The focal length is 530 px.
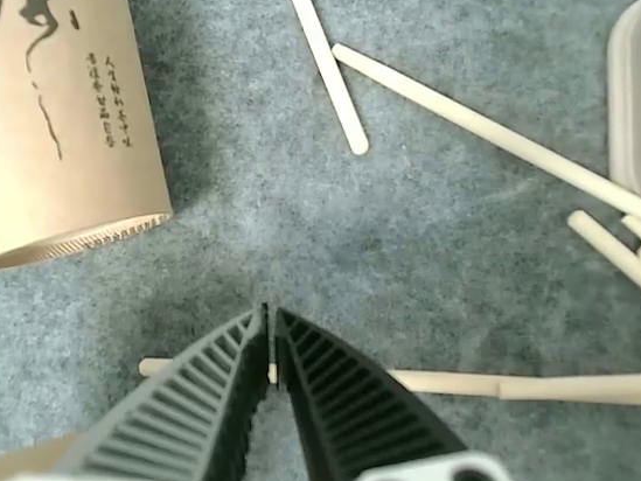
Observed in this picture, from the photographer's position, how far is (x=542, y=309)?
0.14 meters

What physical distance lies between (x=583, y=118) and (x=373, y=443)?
109mm

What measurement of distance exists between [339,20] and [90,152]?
81 mm

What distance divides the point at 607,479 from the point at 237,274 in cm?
11.3

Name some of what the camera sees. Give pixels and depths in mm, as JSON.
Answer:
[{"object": "printed cup", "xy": [48, 118], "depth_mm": 113}]

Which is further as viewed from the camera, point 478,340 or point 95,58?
point 478,340

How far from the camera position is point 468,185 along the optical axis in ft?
0.48

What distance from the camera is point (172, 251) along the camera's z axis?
0.16 metres

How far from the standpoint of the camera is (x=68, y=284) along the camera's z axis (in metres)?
0.16

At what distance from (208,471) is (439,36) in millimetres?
127

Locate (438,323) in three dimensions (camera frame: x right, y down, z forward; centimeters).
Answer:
(3.3, 2.3, 14.6)

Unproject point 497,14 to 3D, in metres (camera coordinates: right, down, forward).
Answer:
(0.050, -0.063, 0.148)

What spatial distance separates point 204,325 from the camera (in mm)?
154

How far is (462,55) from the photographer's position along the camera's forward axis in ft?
0.49

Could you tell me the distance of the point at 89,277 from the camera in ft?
0.53

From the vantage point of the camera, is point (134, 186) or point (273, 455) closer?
point (134, 186)

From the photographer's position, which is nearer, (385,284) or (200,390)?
(200,390)

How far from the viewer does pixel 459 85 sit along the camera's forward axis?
0.15 meters
